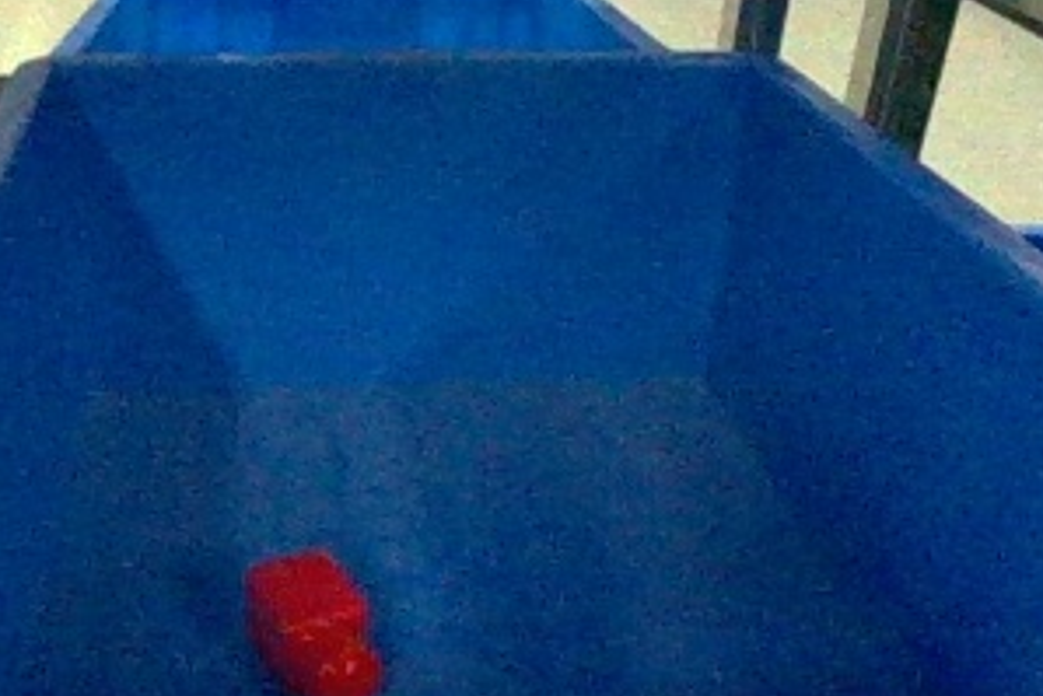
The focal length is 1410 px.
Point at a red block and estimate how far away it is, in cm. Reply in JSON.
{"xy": [320, 627], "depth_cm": 47.6}
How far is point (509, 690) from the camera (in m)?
0.50
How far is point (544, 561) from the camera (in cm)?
57.3
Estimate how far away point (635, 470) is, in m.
0.64
